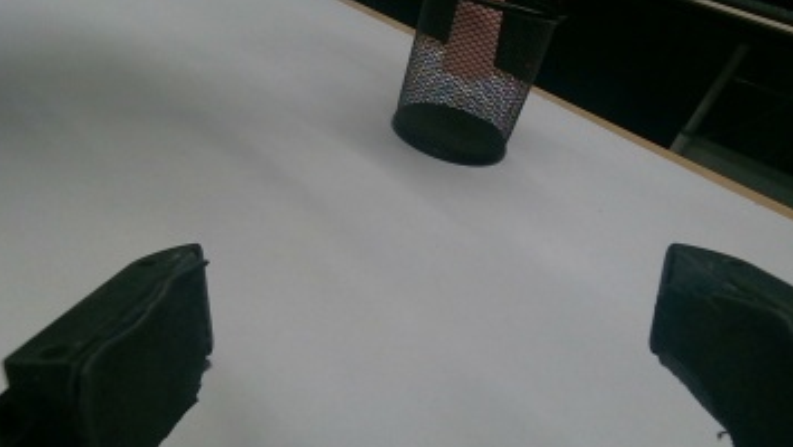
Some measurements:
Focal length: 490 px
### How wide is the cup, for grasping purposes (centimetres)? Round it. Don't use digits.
eight centimetres

